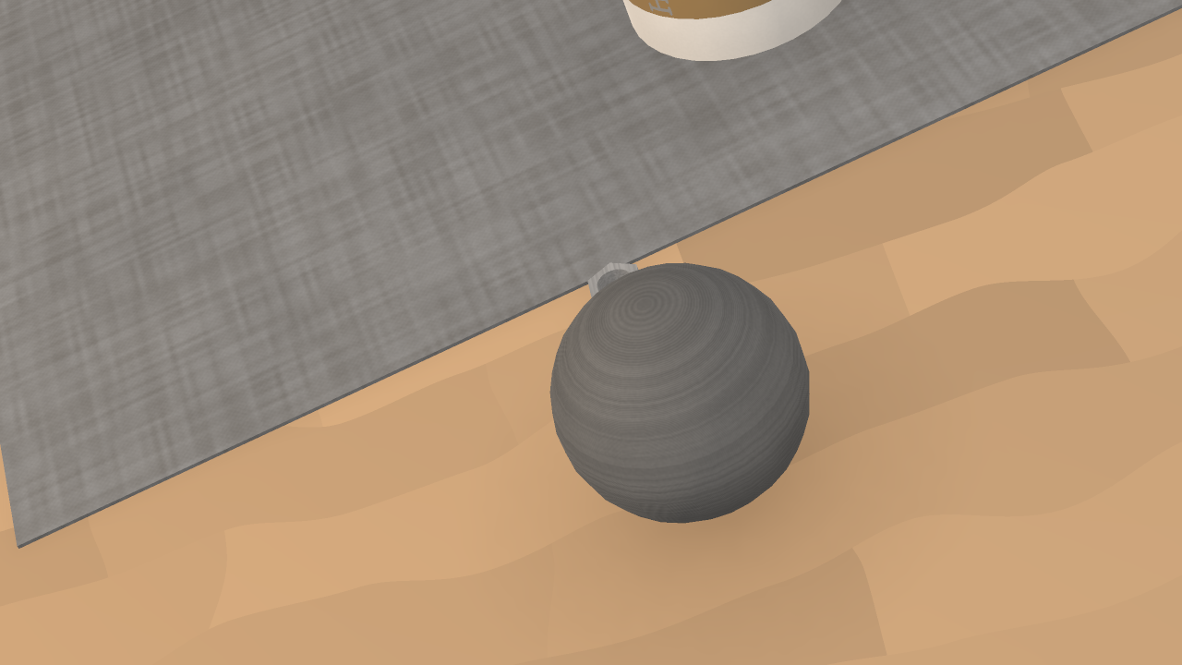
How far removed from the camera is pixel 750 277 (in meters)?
0.54

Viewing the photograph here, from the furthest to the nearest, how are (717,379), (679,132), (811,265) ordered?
(679,132), (811,265), (717,379)

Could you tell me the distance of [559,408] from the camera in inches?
18.71

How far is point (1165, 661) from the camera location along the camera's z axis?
43.6cm

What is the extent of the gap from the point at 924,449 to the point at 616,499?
0.233ft

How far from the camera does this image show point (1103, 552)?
0.46 m

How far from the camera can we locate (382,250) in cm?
59.2

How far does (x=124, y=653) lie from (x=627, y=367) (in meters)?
0.15

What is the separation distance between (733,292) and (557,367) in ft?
0.14

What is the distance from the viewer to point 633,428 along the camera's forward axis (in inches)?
18.09

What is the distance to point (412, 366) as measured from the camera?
559 mm

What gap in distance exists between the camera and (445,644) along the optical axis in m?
0.49

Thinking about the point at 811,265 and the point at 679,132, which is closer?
the point at 811,265

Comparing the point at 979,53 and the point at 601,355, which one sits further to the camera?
the point at 979,53

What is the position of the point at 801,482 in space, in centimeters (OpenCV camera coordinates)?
(4.7, 3.3, 49.5)

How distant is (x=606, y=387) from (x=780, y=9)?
0.561 ft

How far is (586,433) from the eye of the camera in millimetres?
467

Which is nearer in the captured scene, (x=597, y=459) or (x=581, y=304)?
(x=597, y=459)

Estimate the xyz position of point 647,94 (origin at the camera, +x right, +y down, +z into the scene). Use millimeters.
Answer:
(15, -65, 603)

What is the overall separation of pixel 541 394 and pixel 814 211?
0.08 m

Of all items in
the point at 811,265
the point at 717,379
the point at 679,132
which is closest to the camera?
the point at 717,379

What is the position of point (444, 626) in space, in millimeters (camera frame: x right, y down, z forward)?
(-33, 66, 497)
